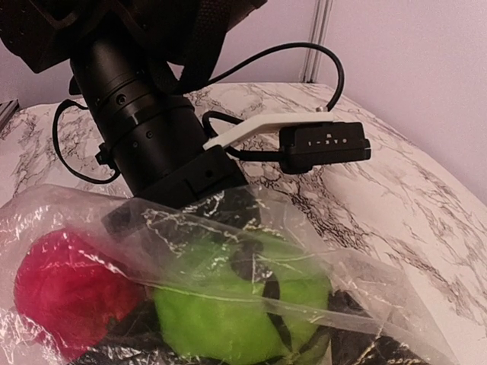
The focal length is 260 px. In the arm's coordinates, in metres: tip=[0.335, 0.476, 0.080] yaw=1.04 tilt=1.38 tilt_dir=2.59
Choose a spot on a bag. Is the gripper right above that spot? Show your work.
Bag: pixel (230, 280)
Going straight down, the gripper lands at: (240, 313)
Error right in the picture ≈ -0.005 m
Error up in the picture ≈ 0.001 m
Picture right, in the arm's axes = (cos(yaw), sin(yaw)) = (cos(1.04), sin(1.04)) = (0.506, 0.862)
Picture up, in the arm's axes = (-sin(yaw), cos(yaw)) = (-0.862, 0.506)
Move = error right × picture right + error up × picture up = -0.005 × (0.506, 0.862) + 0.001 × (-0.862, 0.506) = (-0.003, -0.004) m
New position = tip + move = (0.335, 0.476) + (-0.003, -0.004) = (0.332, 0.472) m
Length of the move = √((-0.003)² + (-0.004)²) = 0.005 m
Lined up (within 0.02 m)? 0.005 < 0.02, so yes
